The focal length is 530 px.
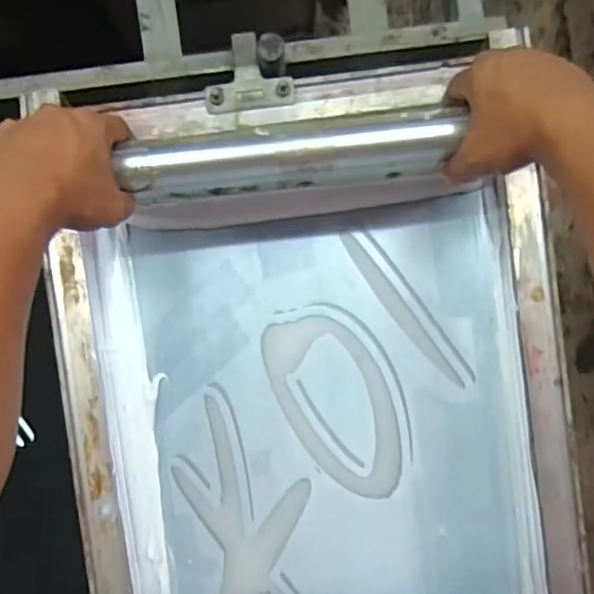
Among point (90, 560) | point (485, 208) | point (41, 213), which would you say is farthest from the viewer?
point (485, 208)

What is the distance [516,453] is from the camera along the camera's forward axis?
515 millimetres

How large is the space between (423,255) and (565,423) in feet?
0.708

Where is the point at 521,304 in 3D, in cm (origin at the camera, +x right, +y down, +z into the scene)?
(21.7, 1.1, 51.4)

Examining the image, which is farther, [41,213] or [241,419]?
[241,419]

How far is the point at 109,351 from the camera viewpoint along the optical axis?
53.4 centimetres

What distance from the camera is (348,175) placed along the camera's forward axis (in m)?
0.506

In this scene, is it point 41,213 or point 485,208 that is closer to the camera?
point 41,213

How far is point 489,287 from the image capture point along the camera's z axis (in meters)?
0.540

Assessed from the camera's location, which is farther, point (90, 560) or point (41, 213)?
point (90, 560)

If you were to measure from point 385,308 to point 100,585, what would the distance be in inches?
15.53

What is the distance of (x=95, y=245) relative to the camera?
0.550m

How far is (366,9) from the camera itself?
60.0 cm

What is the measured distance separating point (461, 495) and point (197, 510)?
0.886 ft

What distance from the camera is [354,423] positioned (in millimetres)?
522

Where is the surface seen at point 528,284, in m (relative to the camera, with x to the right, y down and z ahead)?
(0.223, -0.008, 0.516)

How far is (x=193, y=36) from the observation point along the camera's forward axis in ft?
3.385

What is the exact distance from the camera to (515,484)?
1.676ft

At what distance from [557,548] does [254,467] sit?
1.015 feet

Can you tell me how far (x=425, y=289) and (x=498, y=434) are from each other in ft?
0.540

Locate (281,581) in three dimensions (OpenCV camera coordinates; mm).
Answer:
(-16, 292, 499)

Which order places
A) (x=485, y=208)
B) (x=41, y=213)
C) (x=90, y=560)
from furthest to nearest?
(x=485, y=208) → (x=90, y=560) → (x=41, y=213)

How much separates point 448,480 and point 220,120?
1.370 ft
